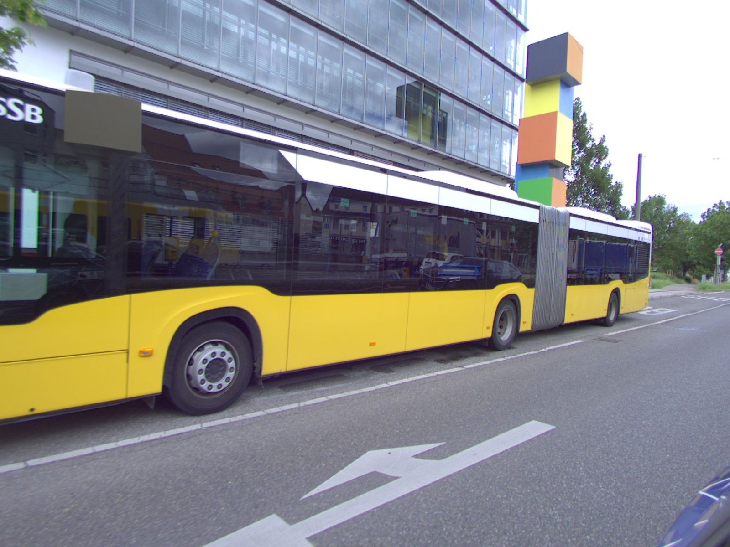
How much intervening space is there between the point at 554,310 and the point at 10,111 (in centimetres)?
986

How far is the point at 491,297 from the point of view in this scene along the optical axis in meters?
8.09

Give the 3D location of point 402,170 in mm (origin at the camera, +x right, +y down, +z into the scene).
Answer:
(504, -1339, 6136)

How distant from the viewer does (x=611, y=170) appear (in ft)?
126

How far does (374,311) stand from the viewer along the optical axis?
6059 mm

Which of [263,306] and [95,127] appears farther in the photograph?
[263,306]

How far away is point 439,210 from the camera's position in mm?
6925

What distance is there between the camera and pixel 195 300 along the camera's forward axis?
14.2 feet

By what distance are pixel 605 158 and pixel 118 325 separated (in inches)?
1620

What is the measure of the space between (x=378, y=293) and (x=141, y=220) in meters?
3.16

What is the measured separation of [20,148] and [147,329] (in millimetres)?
1694

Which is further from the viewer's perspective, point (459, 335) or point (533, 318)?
point (533, 318)

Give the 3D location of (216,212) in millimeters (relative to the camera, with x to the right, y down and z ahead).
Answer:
(-1675, -663, 5025)

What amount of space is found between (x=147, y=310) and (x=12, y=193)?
1.34 meters

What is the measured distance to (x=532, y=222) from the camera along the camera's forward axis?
9.19m

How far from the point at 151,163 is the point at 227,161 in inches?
29.5

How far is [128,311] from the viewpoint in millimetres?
3907

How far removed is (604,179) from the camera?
35.5 m

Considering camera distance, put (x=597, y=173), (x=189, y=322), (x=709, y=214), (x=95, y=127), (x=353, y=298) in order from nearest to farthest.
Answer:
(x=95, y=127), (x=189, y=322), (x=353, y=298), (x=597, y=173), (x=709, y=214)

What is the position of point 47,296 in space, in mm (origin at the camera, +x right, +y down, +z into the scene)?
(-2495, 172, 3473)

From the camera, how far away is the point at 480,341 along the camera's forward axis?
334 inches

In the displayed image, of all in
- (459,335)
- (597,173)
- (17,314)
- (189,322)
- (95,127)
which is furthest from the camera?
(597,173)

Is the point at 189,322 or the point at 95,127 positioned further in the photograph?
the point at 189,322
